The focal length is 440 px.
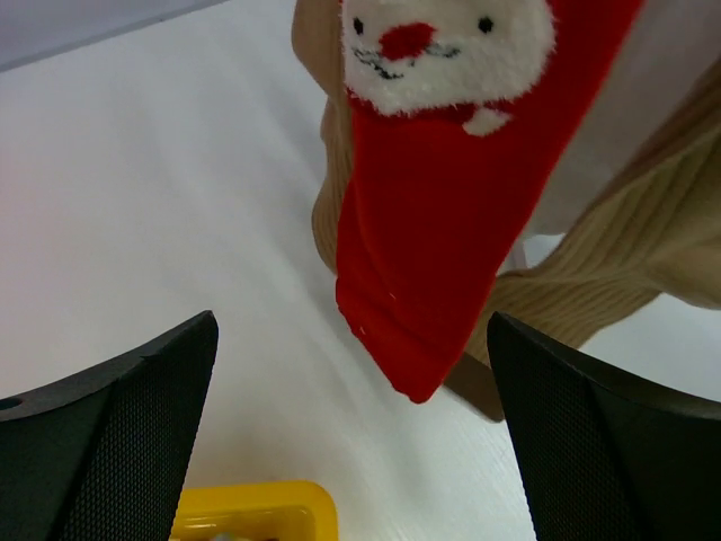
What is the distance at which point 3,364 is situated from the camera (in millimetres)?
301

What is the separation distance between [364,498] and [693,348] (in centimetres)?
27.4

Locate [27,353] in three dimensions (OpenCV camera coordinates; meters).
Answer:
(-0.233, 0.056, 0.305)

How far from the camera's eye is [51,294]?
0.326 m

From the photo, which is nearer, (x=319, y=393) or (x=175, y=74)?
(x=319, y=393)

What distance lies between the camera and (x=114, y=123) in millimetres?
402

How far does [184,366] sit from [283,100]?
36.2cm

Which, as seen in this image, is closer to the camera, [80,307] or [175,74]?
[80,307]

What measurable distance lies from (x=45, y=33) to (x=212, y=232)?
0.302 metres

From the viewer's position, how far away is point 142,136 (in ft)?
1.302

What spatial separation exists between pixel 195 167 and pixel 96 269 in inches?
4.63

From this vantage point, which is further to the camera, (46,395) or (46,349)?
(46,349)

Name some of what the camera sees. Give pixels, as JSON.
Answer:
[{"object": "red Santa-face fabric sock", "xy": [439, 227]}]

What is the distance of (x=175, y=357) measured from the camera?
114mm

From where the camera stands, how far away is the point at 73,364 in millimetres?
304

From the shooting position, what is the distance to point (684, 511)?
0.212 ft

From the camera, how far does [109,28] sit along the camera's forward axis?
0.466 metres

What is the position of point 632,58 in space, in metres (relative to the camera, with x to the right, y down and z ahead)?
(0.116, -0.092, 0.187)
